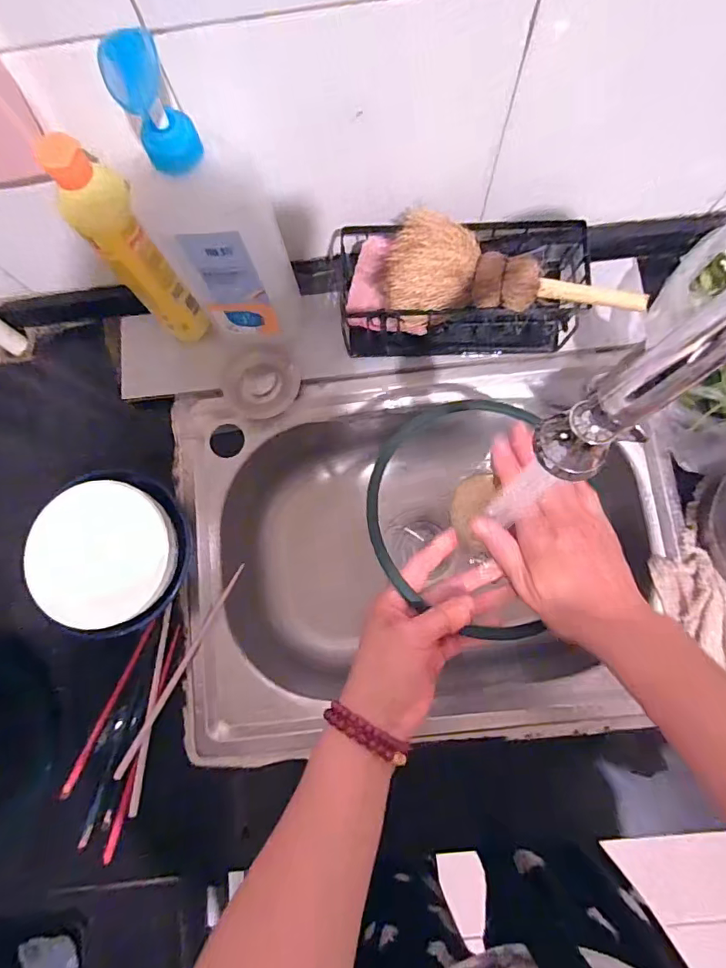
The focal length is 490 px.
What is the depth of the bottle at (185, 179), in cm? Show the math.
Edge pixels: (98, 59), (294, 330)
True span ≈ 28.4 cm
Apparent span = sqrt((294 - 98)^2 + (330 - 59)^2) = 334 px
Depth = focal length * true span / apparent span = 490 * 28.4 / 334 = 41.7 cm
